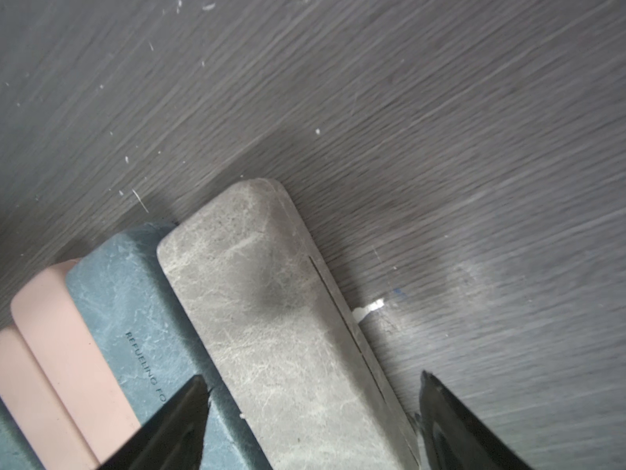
From the surface at column 145, row 112, how far is the surface at column 420, row 361? Roughly is fine. Answer in a sentence.
It's about 8 inches.
From the surface at column 594, row 210, how far is the surface at column 200, row 266? Roughly is fine. Answer in a sentence.
It's about 7 inches.
From the surface at column 286, row 92, how far is the surface at column 513, row 28? Roughly is fine. Answer in a sentence.
It's about 4 inches.
